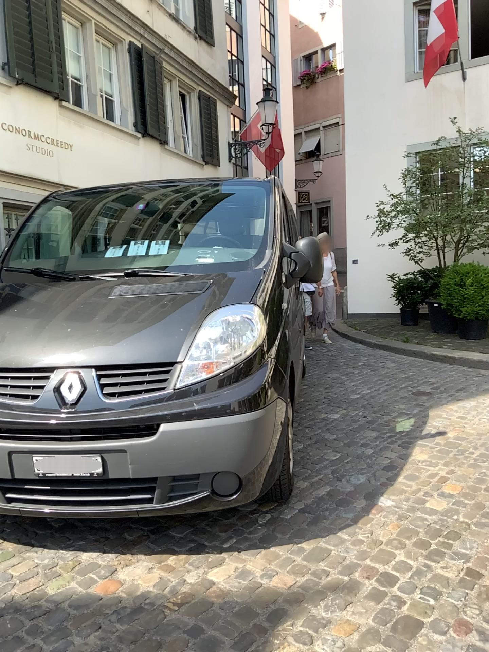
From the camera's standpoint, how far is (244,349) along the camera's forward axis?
263cm

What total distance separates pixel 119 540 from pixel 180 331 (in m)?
1.06

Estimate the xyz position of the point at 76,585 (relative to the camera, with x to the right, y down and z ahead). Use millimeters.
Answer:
(-709, 1098, 2273)

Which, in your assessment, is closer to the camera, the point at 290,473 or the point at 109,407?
the point at 109,407

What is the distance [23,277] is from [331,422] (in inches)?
97.8

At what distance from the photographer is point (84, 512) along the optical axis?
2463 mm

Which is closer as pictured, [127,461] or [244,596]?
[244,596]

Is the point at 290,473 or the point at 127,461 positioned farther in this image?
the point at 290,473

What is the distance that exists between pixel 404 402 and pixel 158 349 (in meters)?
2.85

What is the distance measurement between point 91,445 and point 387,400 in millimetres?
3104

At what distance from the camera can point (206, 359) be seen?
2527mm

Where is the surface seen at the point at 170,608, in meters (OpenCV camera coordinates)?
(-0.29, 1.09, 2.08)

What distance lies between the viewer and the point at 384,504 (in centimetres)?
288

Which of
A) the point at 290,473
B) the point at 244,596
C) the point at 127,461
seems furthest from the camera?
the point at 290,473

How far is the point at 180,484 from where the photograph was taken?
93.5 inches

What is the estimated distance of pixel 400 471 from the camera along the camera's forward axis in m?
3.31

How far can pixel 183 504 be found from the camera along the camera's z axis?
2.44 meters

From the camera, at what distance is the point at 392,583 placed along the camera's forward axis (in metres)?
2.19

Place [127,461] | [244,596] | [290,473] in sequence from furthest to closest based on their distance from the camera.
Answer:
[290,473] → [127,461] → [244,596]

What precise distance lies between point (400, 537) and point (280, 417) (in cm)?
80

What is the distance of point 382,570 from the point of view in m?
2.28

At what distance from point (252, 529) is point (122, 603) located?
75 cm

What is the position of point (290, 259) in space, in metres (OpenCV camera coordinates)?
(0.27, -0.38, 3.21)
